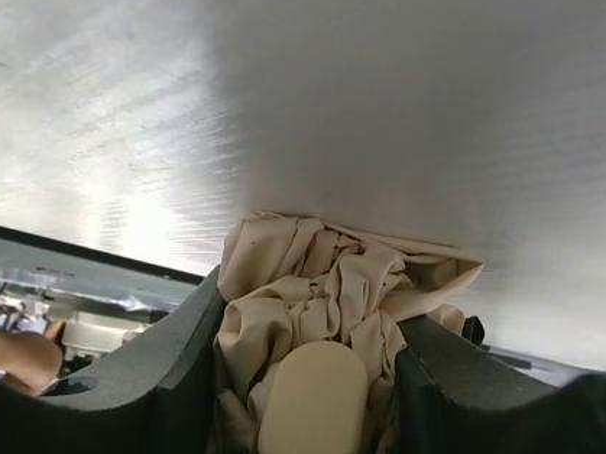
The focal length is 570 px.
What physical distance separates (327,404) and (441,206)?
3.6 centimetres

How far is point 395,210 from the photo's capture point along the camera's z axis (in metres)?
0.10

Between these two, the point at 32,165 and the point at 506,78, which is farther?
the point at 32,165

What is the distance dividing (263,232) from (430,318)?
1.45 inches

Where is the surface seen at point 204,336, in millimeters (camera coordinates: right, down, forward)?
(-18, 19, 102)

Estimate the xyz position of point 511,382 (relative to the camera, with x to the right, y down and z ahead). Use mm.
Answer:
(30, 22, 81)

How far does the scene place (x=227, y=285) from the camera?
0.11 m

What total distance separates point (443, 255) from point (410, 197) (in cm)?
3.0

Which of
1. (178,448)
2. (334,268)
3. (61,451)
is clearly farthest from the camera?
(334,268)

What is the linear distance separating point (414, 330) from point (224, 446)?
4.0 centimetres

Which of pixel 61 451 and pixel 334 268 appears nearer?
pixel 61 451

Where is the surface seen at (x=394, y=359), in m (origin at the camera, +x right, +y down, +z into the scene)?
(0.015, 0.022, 0.095)

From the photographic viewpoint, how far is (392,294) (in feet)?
0.37

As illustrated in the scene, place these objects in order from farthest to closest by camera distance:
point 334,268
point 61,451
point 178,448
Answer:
point 334,268
point 178,448
point 61,451

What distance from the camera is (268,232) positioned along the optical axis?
10.6cm

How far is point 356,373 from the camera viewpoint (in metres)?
0.09

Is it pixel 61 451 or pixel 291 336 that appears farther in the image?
pixel 291 336

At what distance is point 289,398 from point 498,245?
0.05 m

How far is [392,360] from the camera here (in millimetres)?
94

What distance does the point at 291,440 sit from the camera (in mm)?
86

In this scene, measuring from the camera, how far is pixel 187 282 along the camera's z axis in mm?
289

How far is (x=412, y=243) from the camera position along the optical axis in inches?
4.57
